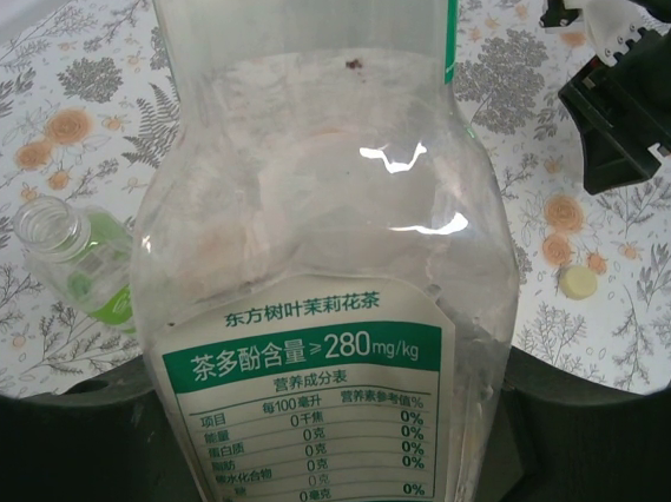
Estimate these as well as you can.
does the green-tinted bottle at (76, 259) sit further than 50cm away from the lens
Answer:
No
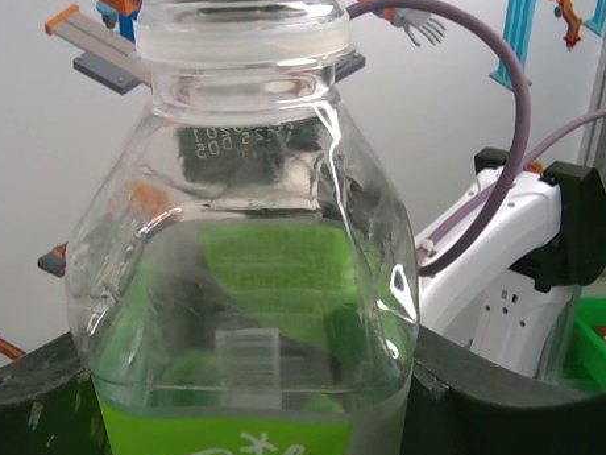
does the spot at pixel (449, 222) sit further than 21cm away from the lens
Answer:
Yes
